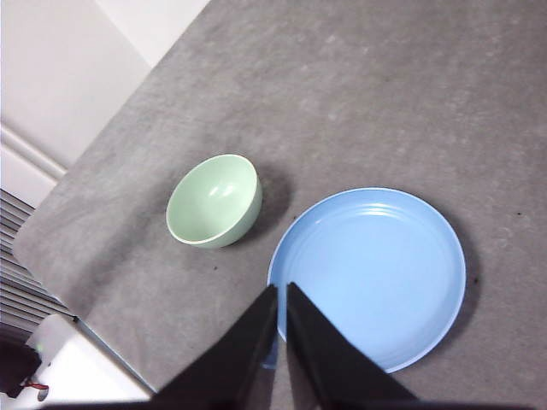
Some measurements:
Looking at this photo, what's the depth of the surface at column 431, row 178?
Estimated at 43 centimeters.
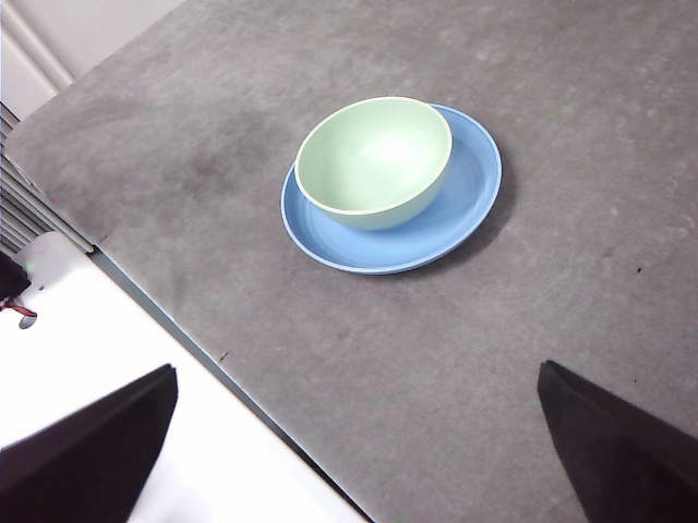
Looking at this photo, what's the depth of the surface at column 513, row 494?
Estimated at 30 centimeters.
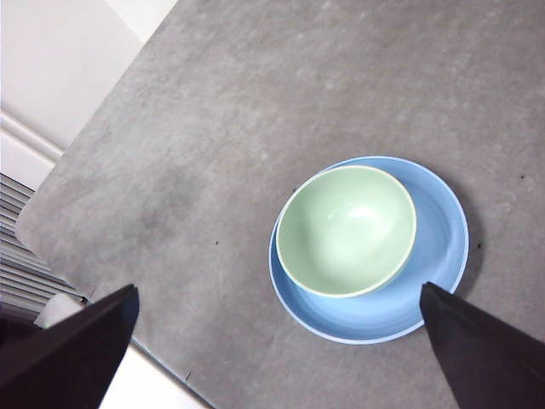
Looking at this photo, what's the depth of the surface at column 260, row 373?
Estimated at 39 centimeters.
